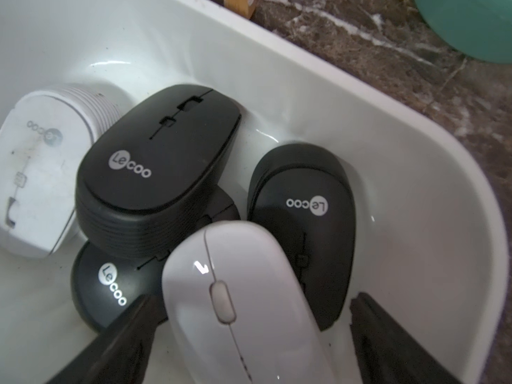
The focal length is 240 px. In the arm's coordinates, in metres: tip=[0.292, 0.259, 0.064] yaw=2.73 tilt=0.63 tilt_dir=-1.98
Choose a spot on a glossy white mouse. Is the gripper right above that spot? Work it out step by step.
Glossy white mouse: at (232, 254)
Where the gripper would land: (250, 308)
Gap right in the image ~ -0.007 m
Gap up in the image ~ 0.020 m
Image right, in the arm's axes = (cos(yaw), sin(yaw)) = (cos(2.73), sin(2.73)) = (-0.916, 0.400)
Image up, in the arm's axes = (-sin(yaw), cos(yaw)) = (-0.400, -0.916)
Move = gap right * image right + gap up * image up = -0.007 * (-0.916, 0.400) + 0.020 * (-0.400, -0.916) = (-0.002, -0.021) m
Target = tip + move = (0.292, 0.259) + (-0.002, -0.021) = (0.290, 0.238) m
Distance to move = sqrt((-0.002)**2 + (-0.021)**2) = 0.021 m
Lined up (within 0.02 m)? 0.021 >= 0.02, so no
